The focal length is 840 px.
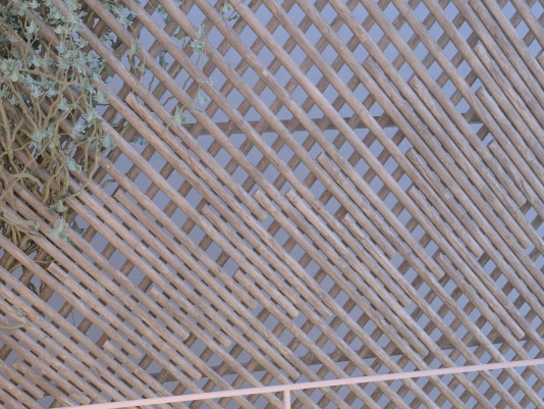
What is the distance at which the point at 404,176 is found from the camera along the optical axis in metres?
4.65

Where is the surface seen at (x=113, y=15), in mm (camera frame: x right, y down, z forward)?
(-478, -509, 3054)

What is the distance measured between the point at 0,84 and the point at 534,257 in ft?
6.59

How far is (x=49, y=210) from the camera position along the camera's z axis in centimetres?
295

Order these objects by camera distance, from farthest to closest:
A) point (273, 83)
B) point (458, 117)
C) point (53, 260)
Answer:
point (458, 117) → point (273, 83) → point (53, 260)

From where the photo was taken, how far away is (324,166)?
3245mm

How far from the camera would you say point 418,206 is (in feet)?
11.1

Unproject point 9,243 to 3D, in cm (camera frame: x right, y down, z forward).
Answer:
(-83, 11, 290)

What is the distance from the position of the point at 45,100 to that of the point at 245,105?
652 mm

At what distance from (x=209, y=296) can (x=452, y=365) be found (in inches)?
39.6

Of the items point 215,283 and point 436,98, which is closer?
point 215,283

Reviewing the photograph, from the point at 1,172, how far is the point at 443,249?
156cm

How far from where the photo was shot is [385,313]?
130 inches

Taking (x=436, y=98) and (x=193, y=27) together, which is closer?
(x=193, y=27)

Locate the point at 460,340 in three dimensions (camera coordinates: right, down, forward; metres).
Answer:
(0.73, 0.47, 3.39)

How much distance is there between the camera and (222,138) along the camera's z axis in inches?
123

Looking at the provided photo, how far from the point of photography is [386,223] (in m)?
3.31

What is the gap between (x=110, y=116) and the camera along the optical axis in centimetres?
309

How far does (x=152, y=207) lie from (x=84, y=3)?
23.0 inches

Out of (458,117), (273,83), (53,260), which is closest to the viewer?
(53,260)

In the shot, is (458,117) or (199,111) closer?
(199,111)

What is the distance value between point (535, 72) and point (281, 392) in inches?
55.3

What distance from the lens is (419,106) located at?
336cm
